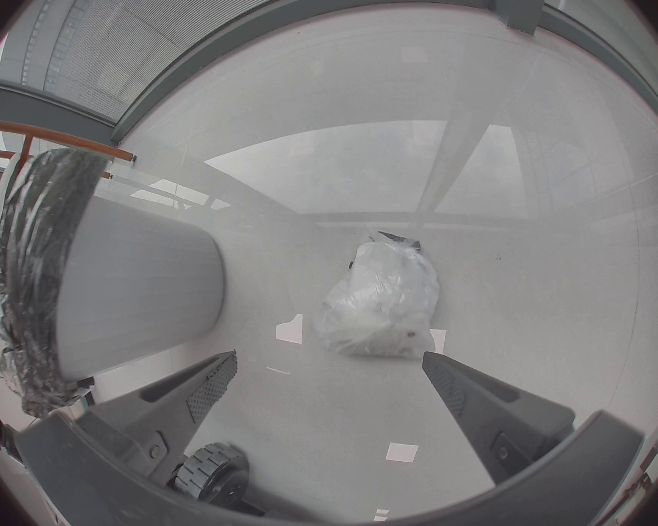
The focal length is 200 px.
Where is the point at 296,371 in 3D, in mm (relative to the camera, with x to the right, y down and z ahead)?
(-36, 120, 202)

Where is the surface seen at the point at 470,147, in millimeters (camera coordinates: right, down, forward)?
(140, -114, 152)

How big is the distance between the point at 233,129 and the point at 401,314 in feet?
1.102

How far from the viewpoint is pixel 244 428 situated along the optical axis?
225mm

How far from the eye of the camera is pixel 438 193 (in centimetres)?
16.3

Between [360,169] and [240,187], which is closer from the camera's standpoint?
[360,169]

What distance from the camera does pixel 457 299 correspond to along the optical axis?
154 mm

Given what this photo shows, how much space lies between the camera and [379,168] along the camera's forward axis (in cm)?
18.2

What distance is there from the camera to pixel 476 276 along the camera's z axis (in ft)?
0.493

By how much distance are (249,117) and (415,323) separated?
33.6 centimetres

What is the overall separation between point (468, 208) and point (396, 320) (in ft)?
0.405

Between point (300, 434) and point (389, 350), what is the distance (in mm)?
178

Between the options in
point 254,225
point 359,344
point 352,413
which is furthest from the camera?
point 254,225

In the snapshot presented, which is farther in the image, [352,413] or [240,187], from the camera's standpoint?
[240,187]

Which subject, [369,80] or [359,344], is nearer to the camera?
[359,344]

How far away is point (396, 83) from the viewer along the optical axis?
0.175m

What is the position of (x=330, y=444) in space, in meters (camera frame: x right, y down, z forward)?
(0.001, 0.217, 0.185)

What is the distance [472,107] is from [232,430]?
0.537 meters

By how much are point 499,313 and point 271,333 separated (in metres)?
0.234

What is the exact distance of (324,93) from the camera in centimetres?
20.4

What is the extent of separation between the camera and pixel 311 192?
20.4cm

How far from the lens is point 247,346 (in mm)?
225

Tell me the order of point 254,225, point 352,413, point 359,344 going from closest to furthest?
point 359,344 < point 352,413 < point 254,225
